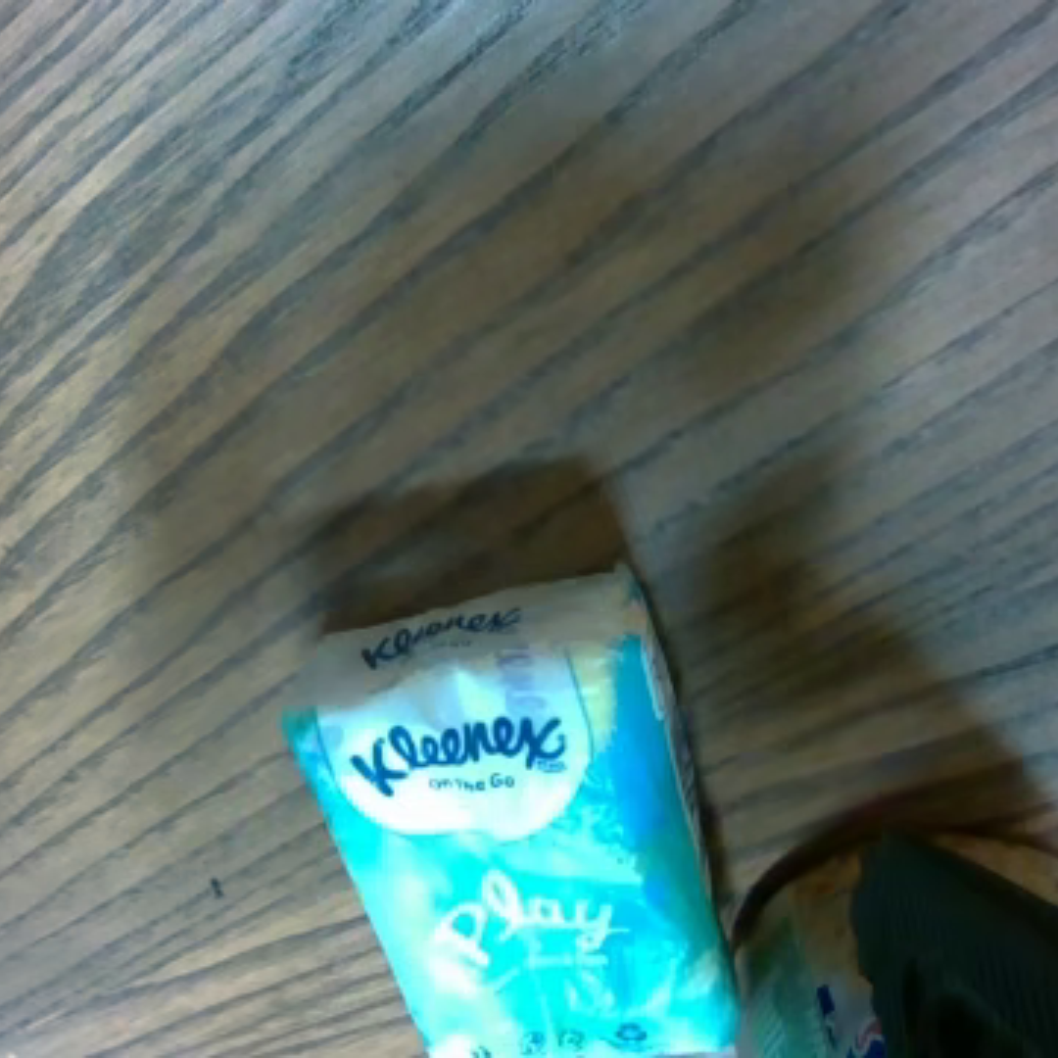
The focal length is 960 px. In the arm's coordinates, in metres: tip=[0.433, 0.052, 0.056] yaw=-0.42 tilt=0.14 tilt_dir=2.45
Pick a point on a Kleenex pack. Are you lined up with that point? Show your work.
Kleenex pack: pixel (486, 724)
Where the gripper would land: (440, 679)
Error right in the picture ≈ 0.007 m
Error up in the picture ≈ -0.006 m
Picture right, in the arm's axes = (cos(yaw), sin(yaw)) = (cos(-0.42), sin(-0.42)) = (0.913, -0.408)
Picture up, in the arm's axes = (-sin(yaw), cos(yaw)) = (0.408, 0.913)
Move = error right · picture right + error up · picture up = 0.007 · (0.913, -0.408) + (-0.006) · (0.408, 0.913) = (0.004, -0.008) m
Target = tip + move = (0.433, 0.052) + (0.004, -0.008) = (0.437, 0.044) m
Distance to move = √(0.004² + (-0.008)²) = 0.009 m
Lined up (within 0.02 m)? 0.009 < 0.02, so yes
